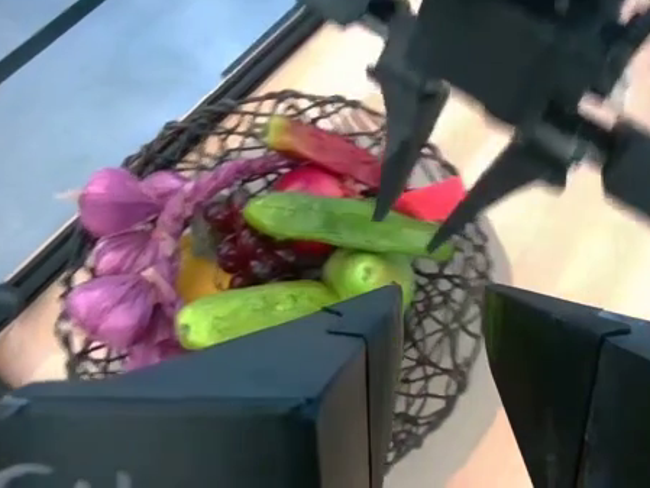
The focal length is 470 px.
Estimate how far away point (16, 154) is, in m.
1.342
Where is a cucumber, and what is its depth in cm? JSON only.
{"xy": [291, 215], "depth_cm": 33.8}
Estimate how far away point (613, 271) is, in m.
0.465
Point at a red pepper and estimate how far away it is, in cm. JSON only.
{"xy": [300, 139], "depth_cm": 38.7}
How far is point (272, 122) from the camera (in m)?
0.385
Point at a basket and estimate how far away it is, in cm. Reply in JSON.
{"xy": [213, 138], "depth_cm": 42.7}
